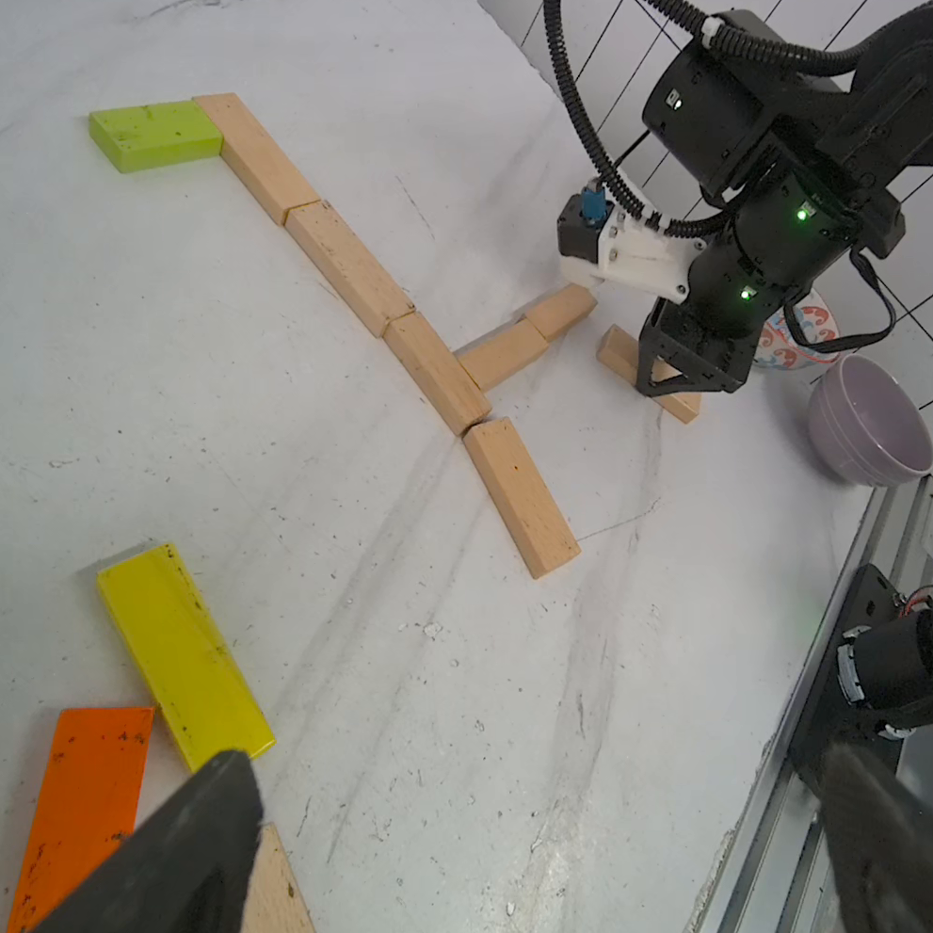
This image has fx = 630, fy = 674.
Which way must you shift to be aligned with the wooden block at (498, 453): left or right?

left

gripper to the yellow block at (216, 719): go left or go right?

left

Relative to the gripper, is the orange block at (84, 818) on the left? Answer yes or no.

yes

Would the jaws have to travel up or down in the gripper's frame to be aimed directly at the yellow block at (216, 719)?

down

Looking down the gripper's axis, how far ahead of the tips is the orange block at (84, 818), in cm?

6.8

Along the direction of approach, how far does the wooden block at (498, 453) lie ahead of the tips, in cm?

26.1

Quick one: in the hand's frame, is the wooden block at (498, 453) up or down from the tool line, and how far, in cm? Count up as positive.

-9.7

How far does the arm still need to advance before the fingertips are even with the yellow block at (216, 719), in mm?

103

